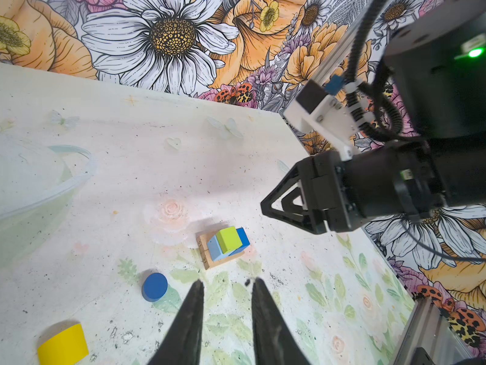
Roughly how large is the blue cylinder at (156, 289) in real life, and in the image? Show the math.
Real span ~ 3.1 cm
Edges: (145, 278), (163, 296)
Apparent span = sqrt((163 - 145)**2 + (296 - 278)**2) = 25 px
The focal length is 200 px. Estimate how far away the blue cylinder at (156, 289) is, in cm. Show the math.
Distance from the camera = focal length * real span / apparent span = 200 * 3.1 / 25 = 24.8 cm
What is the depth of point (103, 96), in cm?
42.8
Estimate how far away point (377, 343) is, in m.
0.410
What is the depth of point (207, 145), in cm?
50.1
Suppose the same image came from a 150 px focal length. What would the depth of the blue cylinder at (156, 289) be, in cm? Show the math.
Distance from the camera = focal length * real span / apparent span = 150 * 3.1 / 25 = 18.6 cm
